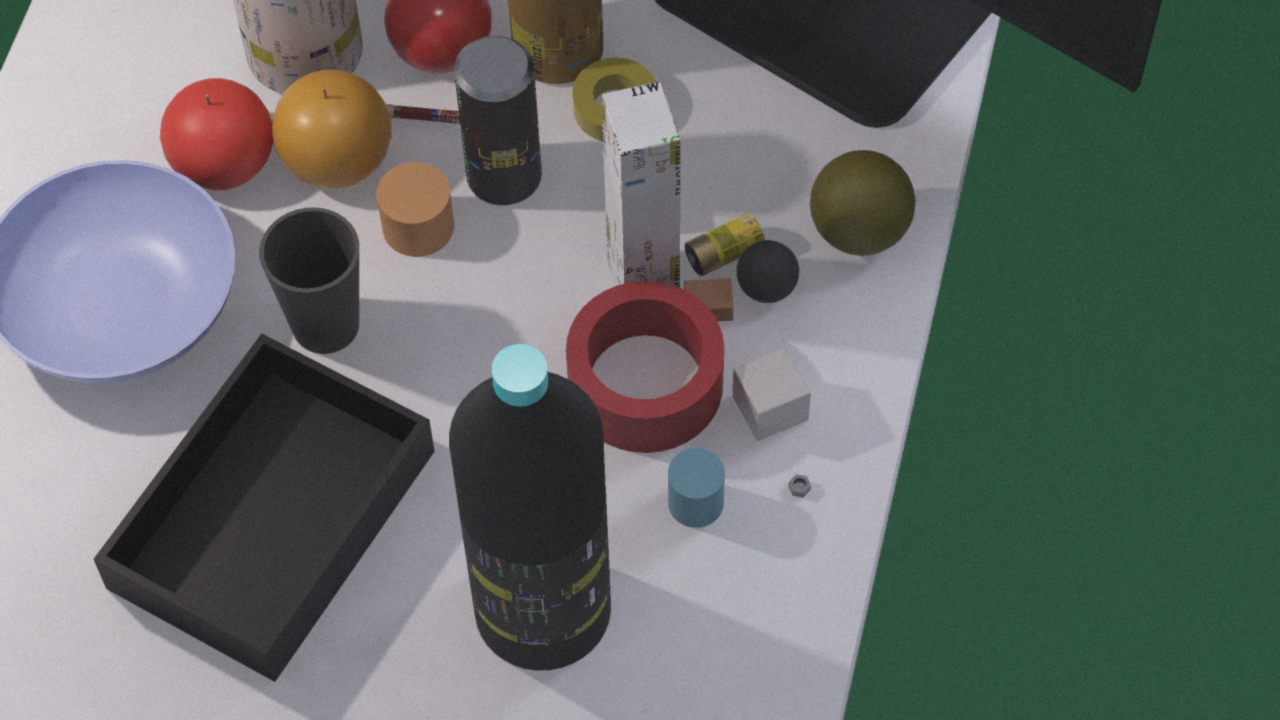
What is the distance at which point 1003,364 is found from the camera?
284.6 centimetres

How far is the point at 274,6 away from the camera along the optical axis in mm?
1837

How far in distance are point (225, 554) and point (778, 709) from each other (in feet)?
1.221

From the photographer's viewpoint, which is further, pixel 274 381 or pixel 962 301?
pixel 962 301

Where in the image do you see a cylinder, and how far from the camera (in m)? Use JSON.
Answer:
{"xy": [415, 209], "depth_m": 1.835}

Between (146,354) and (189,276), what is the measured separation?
0.217 feet

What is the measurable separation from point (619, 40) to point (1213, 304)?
1.130 meters

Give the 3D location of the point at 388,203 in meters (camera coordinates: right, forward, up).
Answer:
(-0.171, 1.838, 0.107)

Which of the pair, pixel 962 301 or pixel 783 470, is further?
pixel 962 301

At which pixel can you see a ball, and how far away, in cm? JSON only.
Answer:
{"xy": [862, 202], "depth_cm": 180.6}

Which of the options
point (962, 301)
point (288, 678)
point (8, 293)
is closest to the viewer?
point (288, 678)

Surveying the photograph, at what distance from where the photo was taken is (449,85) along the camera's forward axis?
1.939 m

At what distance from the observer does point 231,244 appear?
71.53 inches

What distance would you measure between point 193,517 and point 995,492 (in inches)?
47.34

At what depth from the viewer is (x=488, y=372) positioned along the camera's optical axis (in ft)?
5.972

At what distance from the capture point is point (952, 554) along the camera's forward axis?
2737mm

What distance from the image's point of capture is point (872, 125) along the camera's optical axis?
75.29 inches

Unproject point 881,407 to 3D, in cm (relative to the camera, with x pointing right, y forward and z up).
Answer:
(16.1, 180.4, -3.2)

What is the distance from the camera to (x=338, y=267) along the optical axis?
1815 millimetres
